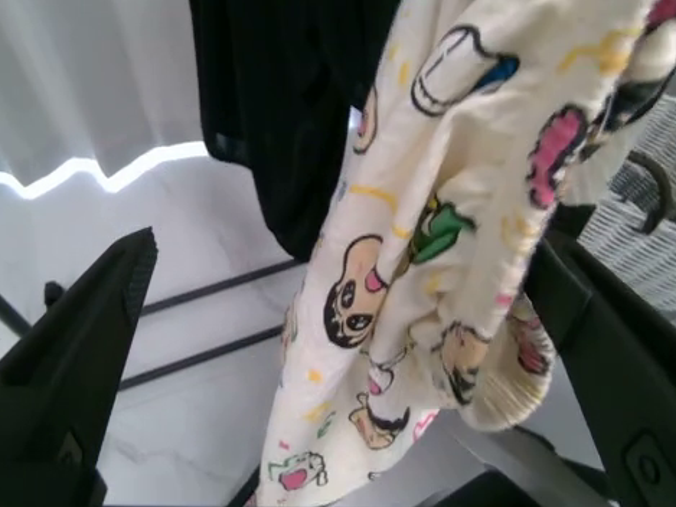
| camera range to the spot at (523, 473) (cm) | 61 |
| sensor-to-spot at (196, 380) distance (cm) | 86 |
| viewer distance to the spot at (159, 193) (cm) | 109 |
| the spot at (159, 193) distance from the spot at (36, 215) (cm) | 28 |
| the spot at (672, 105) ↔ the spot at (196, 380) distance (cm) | 91 |
